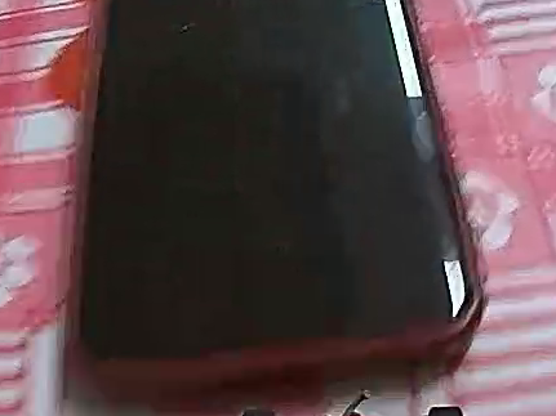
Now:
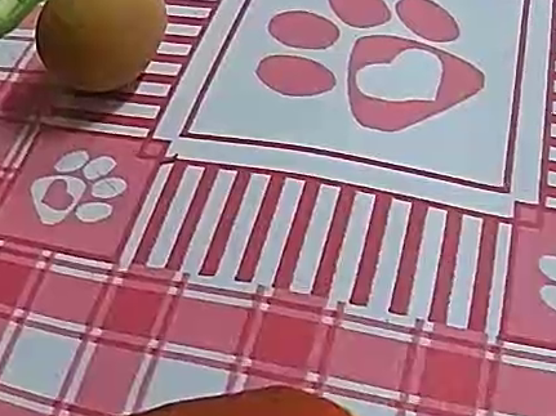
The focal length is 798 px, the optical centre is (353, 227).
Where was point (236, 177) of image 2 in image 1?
out of view
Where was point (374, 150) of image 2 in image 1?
out of view
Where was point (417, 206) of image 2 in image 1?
out of view
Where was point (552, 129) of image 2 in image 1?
out of view
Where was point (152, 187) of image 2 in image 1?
out of view
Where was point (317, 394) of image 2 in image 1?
out of view
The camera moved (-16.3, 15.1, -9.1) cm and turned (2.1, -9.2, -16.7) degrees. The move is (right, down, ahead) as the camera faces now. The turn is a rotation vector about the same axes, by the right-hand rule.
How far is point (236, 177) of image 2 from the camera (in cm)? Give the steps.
Same point in image 1: out of view, so can't triangulate
Estimated depth ≈ 14.4 cm
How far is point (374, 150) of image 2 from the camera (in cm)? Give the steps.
Same point in image 1: out of view, so can't triangulate
Estimated depth ≈ 14.8 cm
